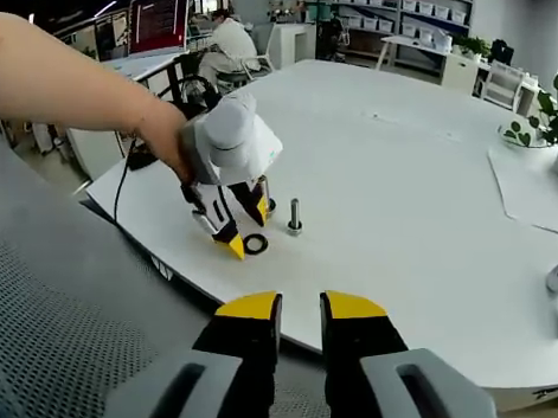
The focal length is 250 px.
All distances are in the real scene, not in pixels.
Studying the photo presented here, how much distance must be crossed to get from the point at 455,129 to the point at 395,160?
325mm

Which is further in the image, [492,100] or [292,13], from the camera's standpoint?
[292,13]

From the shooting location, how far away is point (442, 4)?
2.79 metres

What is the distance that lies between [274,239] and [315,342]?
0.511ft

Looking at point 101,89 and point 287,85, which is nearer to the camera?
point 101,89

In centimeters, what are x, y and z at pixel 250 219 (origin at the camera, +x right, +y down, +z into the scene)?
(-4.3, 1.6, 38.1)

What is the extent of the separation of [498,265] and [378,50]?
17.737 ft

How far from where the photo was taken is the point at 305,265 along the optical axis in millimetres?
318

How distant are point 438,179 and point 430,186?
0.04m

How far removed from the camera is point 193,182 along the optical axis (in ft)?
0.80

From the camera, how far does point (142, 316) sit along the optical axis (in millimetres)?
259

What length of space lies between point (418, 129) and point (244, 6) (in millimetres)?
5913

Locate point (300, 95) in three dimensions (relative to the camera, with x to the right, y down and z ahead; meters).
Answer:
(0.068, -0.367, 0.750)

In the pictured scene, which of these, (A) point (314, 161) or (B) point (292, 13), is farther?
(B) point (292, 13)

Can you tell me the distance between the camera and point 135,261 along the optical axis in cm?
32.7

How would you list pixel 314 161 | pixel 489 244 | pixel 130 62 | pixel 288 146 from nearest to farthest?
pixel 489 244, pixel 314 161, pixel 288 146, pixel 130 62

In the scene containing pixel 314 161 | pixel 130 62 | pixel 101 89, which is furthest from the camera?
pixel 130 62

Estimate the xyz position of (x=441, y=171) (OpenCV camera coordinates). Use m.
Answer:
(0.340, -0.073, 0.443)

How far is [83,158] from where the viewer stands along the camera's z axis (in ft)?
5.53

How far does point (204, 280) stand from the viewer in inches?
12.19

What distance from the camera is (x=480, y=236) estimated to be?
31.8 cm

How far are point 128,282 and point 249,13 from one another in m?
6.11

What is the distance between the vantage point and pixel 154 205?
41.4cm
